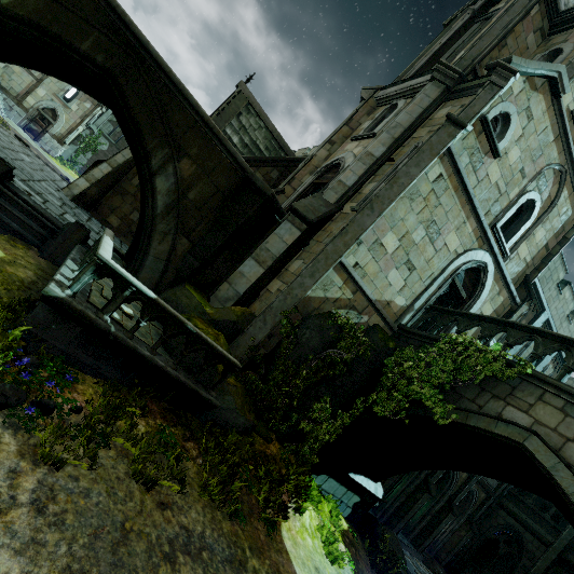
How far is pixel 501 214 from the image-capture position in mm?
12288

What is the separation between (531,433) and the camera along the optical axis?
7.21m

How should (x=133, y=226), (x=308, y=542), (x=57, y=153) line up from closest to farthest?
(x=308, y=542), (x=133, y=226), (x=57, y=153)

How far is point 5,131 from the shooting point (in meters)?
16.5

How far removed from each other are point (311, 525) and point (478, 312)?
9438 mm

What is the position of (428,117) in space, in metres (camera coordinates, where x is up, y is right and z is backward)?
(5.96, 4.98, -12.64)

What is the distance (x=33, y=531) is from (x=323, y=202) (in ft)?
34.3

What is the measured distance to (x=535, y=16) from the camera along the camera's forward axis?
539 inches

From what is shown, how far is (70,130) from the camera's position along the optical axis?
1350 inches

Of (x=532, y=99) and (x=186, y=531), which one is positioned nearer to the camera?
(x=186, y=531)

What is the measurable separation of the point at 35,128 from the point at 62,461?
41.9 meters

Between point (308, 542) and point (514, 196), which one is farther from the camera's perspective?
point (514, 196)

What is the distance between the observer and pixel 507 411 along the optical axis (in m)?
7.83

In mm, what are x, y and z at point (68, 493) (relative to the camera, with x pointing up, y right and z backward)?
(-2573, -2721, -4092)

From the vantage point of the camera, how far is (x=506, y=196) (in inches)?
481

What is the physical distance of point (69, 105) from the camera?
33.8 metres

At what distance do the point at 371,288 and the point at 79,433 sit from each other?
27.1ft

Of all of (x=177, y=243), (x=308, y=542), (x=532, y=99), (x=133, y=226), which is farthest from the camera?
(x=133, y=226)

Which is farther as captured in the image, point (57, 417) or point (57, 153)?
point (57, 153)

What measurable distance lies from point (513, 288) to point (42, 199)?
1652 cm

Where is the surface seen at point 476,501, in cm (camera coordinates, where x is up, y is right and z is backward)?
(-1271, 1120, -2016)

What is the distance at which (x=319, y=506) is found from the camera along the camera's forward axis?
9747 millimetres

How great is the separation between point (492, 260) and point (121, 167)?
1562cm
